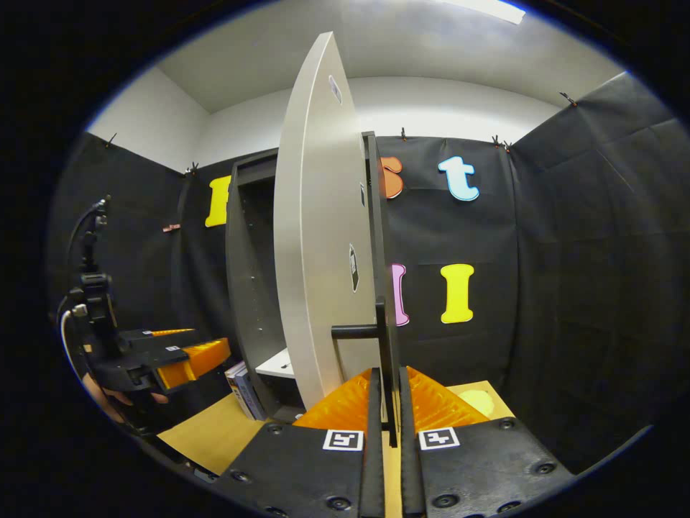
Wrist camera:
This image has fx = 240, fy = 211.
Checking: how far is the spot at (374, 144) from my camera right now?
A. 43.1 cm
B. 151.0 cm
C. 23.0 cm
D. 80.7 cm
A.
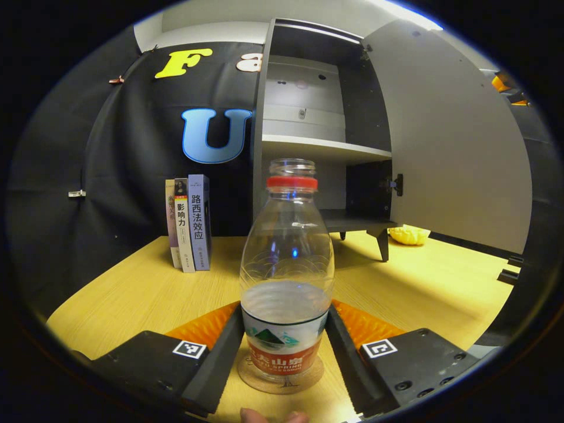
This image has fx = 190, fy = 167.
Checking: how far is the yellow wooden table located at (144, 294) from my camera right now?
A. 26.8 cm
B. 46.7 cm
A.
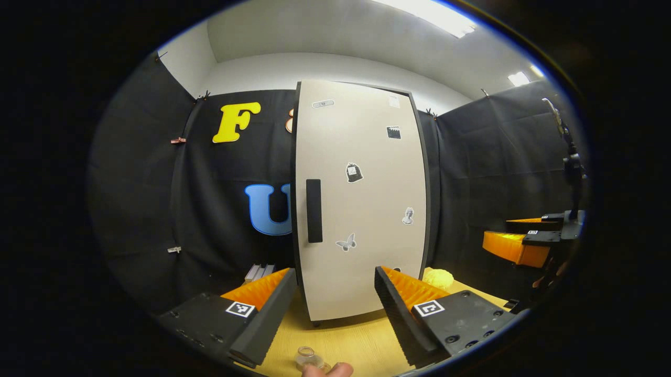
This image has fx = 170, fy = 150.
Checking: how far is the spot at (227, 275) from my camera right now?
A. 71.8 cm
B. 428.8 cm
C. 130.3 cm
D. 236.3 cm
A.
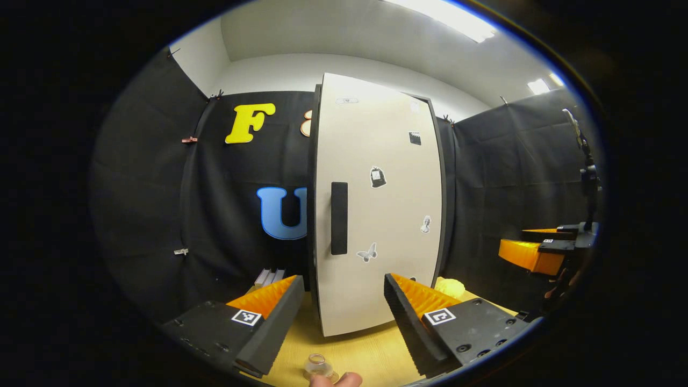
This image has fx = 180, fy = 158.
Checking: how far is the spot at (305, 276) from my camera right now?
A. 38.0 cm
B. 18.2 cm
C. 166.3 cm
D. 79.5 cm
D.
